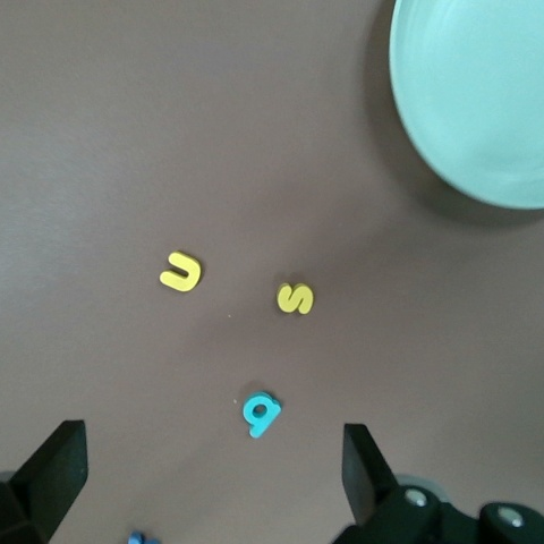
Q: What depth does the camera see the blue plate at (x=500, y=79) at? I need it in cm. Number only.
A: 28.4
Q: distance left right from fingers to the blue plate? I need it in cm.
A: right by 17.7
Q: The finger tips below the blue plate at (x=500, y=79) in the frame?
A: yes
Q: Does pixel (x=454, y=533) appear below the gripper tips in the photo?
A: yes
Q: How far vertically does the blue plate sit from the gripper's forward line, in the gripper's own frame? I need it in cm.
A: up by 17.1
